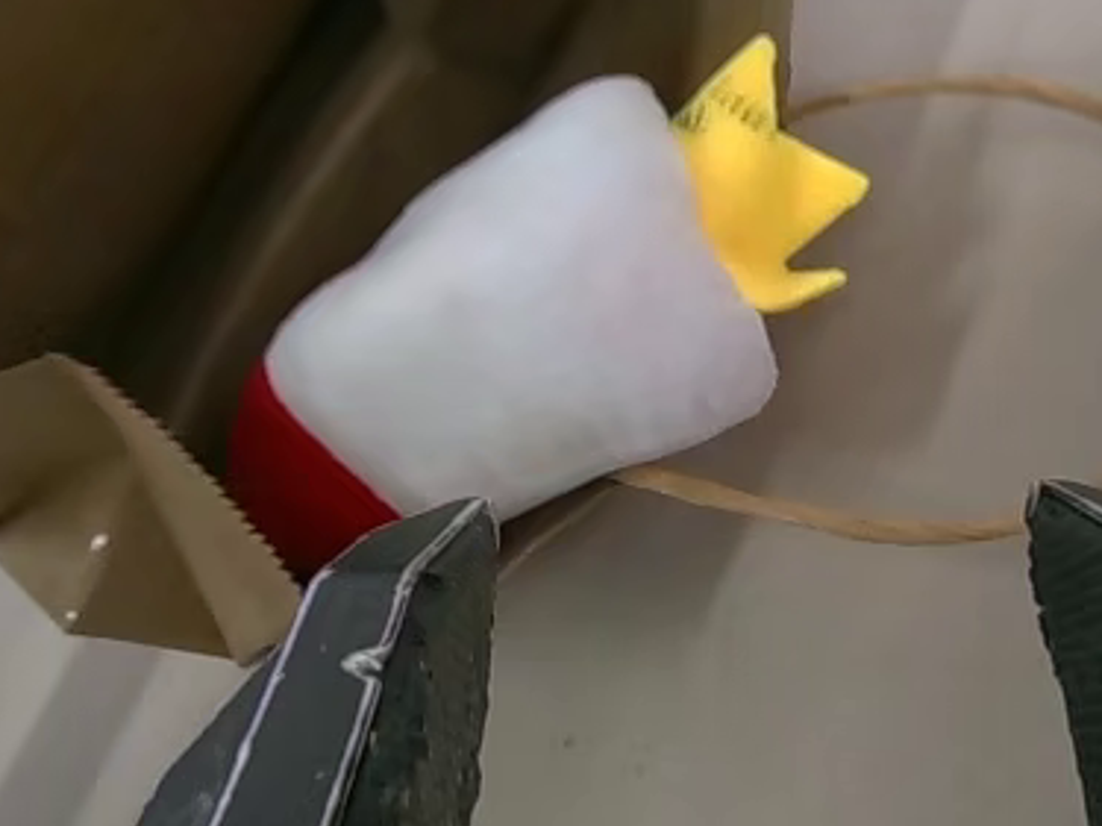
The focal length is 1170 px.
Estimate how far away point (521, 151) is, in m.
0.205
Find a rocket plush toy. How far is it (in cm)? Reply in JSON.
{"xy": [548, 330], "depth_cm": 19.2}
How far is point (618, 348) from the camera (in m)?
0.191
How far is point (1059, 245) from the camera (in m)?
0.194
